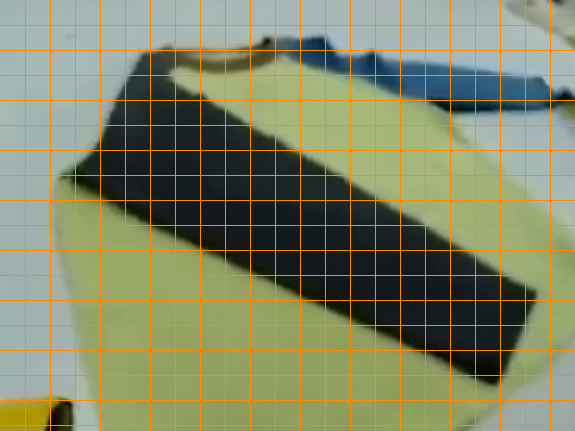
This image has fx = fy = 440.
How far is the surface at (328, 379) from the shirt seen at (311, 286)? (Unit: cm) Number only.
6
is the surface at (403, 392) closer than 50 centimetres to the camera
yes
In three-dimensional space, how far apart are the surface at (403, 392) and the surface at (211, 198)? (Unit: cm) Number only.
17
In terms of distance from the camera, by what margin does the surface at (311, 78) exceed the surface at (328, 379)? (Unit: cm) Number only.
23
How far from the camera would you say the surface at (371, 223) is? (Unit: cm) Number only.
30
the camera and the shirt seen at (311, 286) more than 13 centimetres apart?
yes
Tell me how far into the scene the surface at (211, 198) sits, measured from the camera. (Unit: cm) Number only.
30
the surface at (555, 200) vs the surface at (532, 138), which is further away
surface at (532, 138)
